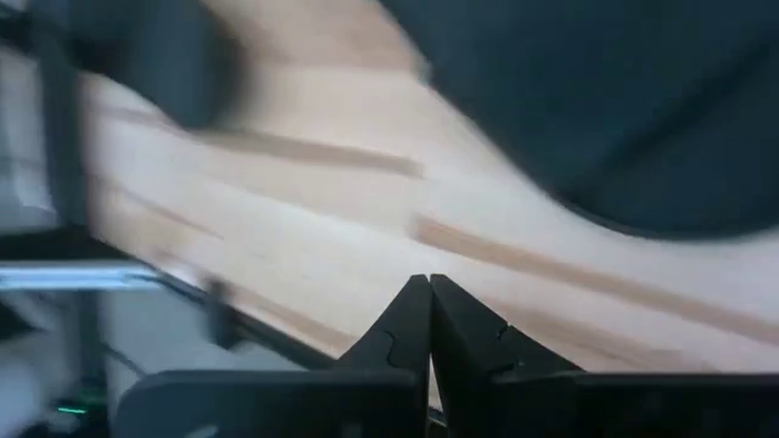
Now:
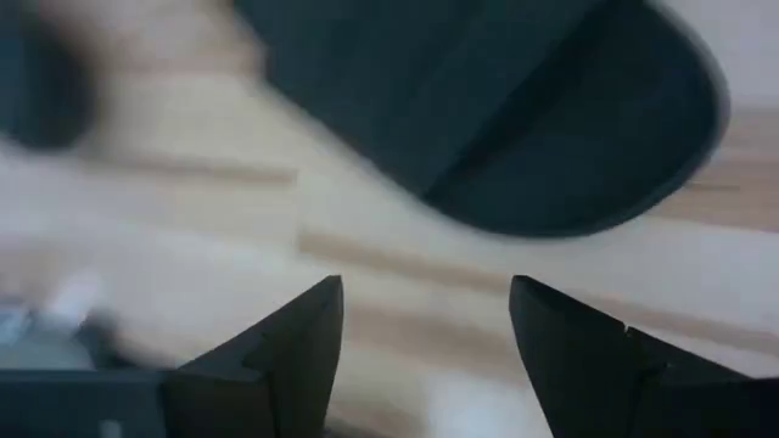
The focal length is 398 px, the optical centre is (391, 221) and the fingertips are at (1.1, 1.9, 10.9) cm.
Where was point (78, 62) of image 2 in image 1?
[232, 52]
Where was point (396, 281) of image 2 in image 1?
[505, 274]
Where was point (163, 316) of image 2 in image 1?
[275, 288]
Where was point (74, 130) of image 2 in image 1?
[220, 111]
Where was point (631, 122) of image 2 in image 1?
out of view
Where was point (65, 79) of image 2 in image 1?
[223, 66]
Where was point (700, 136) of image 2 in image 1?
out of view
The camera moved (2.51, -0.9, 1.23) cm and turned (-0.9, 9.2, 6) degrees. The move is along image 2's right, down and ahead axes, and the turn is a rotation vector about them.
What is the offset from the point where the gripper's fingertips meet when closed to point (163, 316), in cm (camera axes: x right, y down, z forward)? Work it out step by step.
Match in image 1: (275, 288)
Lens distortion: small
With the camera's turn undone = (275, 288) rotated by (0.9, -9.2, -6) degrees = (210, 301)
Disparity in x = 210 - 163 = 47 px
Pixels from centre = 210 - 391 = -181 px
Depth = (focal length * move right - pixels from centre * move ahead) / disparity = (398 * 2.51 - (-181) * 1.23) / 47 = (998.98 - (-222.63)) / 47 = 1221.61 / 47 = 26.0 cm
Right of the camera ≈ -15.1 cm
Down from the camera ≈ 6.3 cm
Offset = (right, down, depth) - fingertips = (-15.1, 6.3, 26.0) - (1.1, 1.9, 10.9) = (-16.2, 4.4, 15.1) cm
Between the fingers? no
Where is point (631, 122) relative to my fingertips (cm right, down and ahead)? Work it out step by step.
Match in image 1: out of view, so can't triangulate
Estimated depth ≈ 13.4 cm
Right of the camera = (x - centre x) * depth / focal length = (631 - 391) * 13.4 / 398 = 8.1 cm
Down from the camera = (y - centre y) * depth / focal length = (122 - 221) * 13.4 / 398 = -3.3 cm
Offset = (right, down, depth) - fingertips = (8.1, -3.3, 13.4) - (1.1, 1.9, 10.9) = (7.0, -5.2, 2.5) cm
Between the fingers? no
